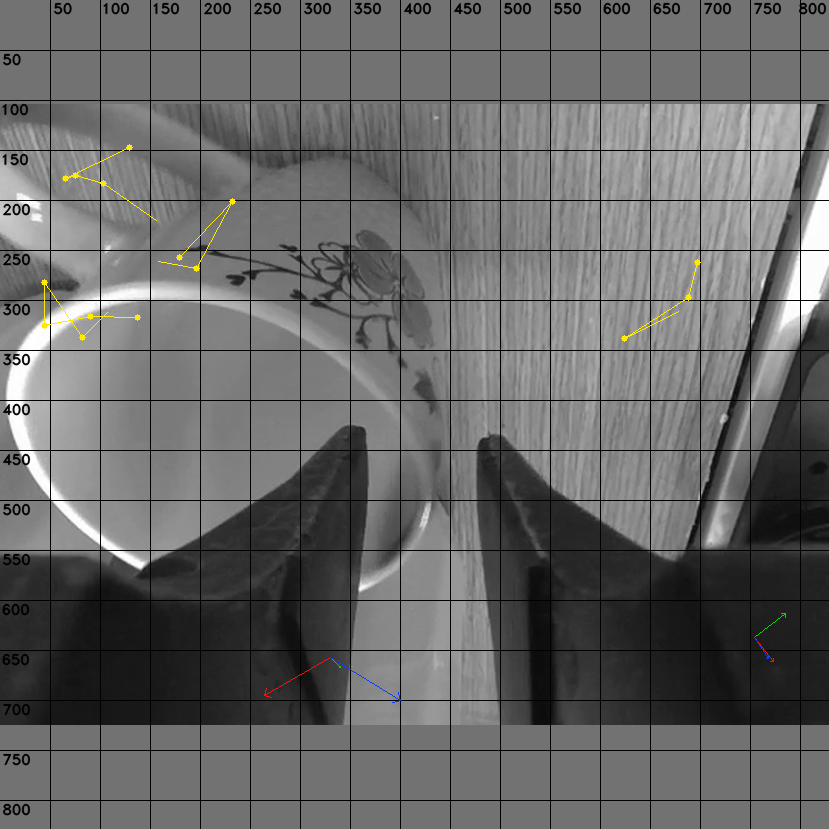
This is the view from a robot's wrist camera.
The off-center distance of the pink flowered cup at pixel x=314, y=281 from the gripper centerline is 1.7 centimeters to the left.
